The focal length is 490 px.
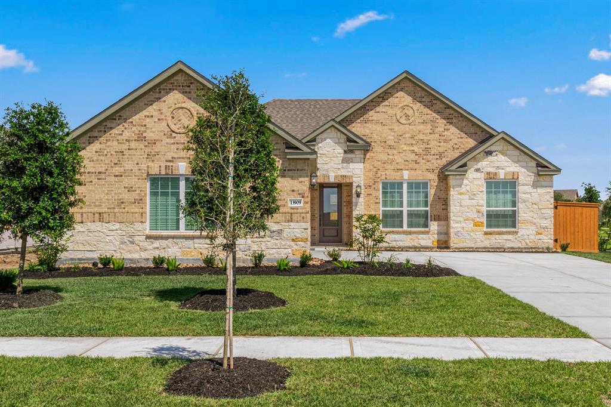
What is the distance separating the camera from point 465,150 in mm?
20891

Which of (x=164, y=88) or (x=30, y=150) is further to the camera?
(x=164, y=88)

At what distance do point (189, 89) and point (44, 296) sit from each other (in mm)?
7919

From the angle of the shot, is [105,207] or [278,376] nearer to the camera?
[278,376]

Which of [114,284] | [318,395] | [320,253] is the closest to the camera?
[318,395]

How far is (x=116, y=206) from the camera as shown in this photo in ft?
50.2

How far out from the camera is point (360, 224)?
14.7m

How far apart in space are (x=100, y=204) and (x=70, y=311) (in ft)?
23.4

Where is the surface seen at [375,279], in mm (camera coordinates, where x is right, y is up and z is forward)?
(1742, -1906, 12375)

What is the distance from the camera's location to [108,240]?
50.3ft

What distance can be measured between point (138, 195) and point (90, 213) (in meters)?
1.55

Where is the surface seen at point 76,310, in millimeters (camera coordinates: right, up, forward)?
(-4109, -1907, 8844)

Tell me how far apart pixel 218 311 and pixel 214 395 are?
13.3 ft

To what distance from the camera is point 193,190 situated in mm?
9594

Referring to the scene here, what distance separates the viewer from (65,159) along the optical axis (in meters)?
10.2

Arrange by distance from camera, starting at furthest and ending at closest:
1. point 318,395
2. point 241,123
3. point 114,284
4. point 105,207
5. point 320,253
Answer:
point 320,253 > point 105,207 > point 114,284 > point 241,123 > point 318,395

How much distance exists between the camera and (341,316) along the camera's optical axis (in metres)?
8.20

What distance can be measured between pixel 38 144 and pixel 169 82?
19.7 ft

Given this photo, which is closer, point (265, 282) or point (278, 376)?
point (278, 376)

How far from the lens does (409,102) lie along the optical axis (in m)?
21.0

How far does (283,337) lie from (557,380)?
3.46 metres

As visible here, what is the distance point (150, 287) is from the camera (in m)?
11.4

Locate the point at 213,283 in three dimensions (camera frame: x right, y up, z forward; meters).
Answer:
(-2.24, -1.95, 12.10)
